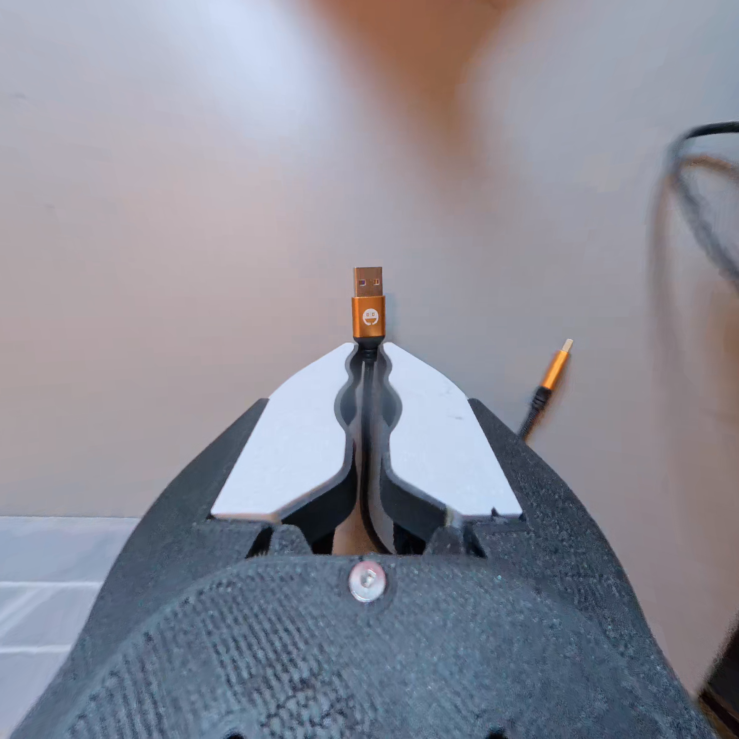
> Give me the range from the camera to the surface at [73, 439].
about 6.2 in
> Can you tell how far the surface at [113, 20] is from the camera?
about 5.4 in
> how far away is the surface at [716, 378] from the camera in this shot
about 6.9 in
> Please determine how far apart the surface at [363, 186] and the surface at [391, 191] are.
about 0.5 in
> What is the depth value of the surface at [391, 191]?
about 6.0 in
> what is distance of the surface at [733, 423] to the camera
about 7.1 in
> depth of the surface at [363, 186]
about 6.0 in
